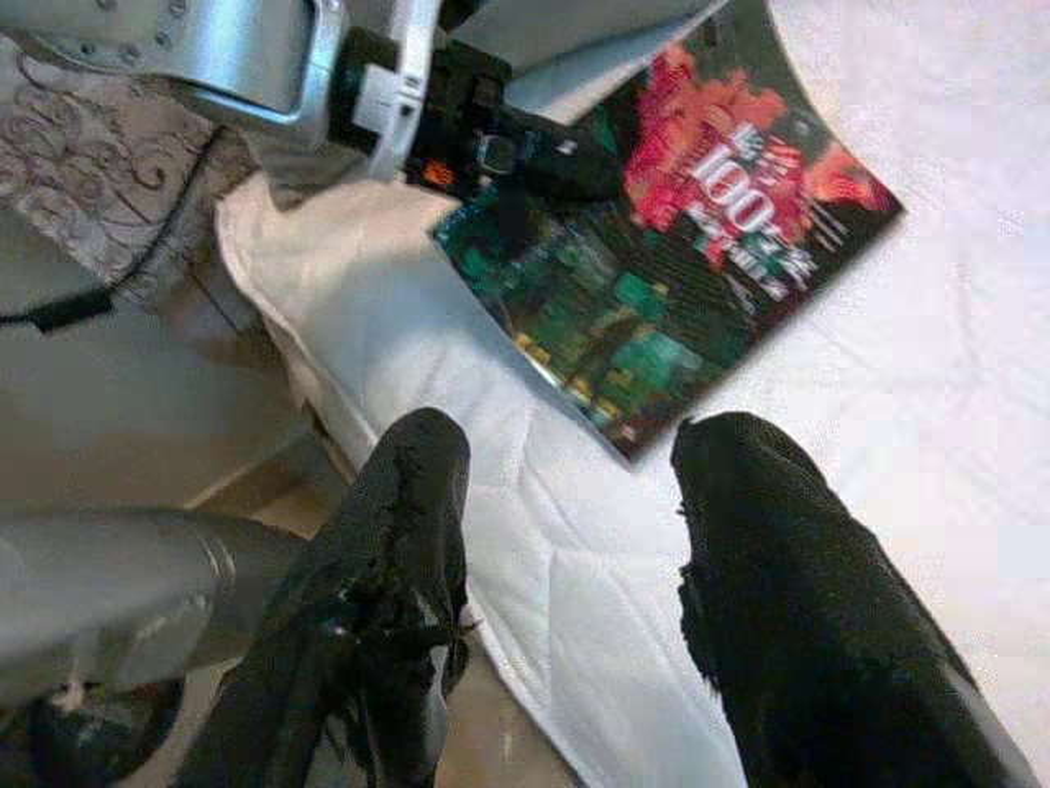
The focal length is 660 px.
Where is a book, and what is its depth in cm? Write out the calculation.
Location: (635, 296)
Endpoints: (591, 112), (767, 337)
Size in the image = sqrt((767 - 591)^2 + (337 - 112)^2) = 286 px
Real size: about 13.4 cm
Distance from the camera = focal length * real size / size in the image = 660 * 13.4 / 286 = 30.9 cm
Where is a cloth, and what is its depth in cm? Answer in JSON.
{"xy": [909, 378], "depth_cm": 27.3}
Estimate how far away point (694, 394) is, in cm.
28.6
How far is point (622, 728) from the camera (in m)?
0.251
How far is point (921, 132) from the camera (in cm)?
34.6
